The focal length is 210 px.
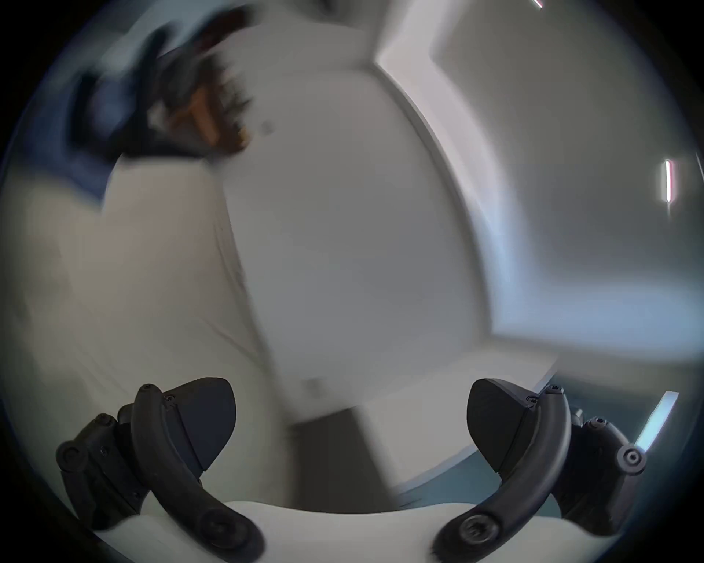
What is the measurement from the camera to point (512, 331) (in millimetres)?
1666

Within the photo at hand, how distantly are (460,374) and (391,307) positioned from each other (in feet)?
2.861

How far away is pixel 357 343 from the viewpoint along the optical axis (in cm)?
151.1

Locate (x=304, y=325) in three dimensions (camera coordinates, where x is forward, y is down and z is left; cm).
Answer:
(141.9, 30.9, 33.8)

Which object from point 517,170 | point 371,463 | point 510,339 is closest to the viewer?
point 371,463

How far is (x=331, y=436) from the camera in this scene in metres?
1.099

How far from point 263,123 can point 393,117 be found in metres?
1.267

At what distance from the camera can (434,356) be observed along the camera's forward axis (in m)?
1.687

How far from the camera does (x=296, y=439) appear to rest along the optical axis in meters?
1.080

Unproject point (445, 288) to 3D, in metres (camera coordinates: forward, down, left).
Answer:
(1.724, 0.057, -0.824)

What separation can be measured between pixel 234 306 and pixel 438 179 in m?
2.005

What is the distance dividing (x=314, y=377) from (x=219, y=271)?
3.229ft

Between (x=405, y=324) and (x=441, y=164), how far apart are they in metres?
1.494

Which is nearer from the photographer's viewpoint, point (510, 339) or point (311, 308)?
point (311, 308)

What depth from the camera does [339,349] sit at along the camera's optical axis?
1.477m

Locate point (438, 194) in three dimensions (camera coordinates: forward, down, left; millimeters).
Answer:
(1738, -821, -809)

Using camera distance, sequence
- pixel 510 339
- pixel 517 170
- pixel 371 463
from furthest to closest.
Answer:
pixel 510 339, pixel 517 170, pixel 371 463

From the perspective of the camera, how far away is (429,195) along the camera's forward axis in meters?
1.712

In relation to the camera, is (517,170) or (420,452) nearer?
(420,452)

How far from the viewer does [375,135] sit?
1609mm

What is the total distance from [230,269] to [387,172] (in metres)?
1.452

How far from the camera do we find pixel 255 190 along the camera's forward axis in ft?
4.468
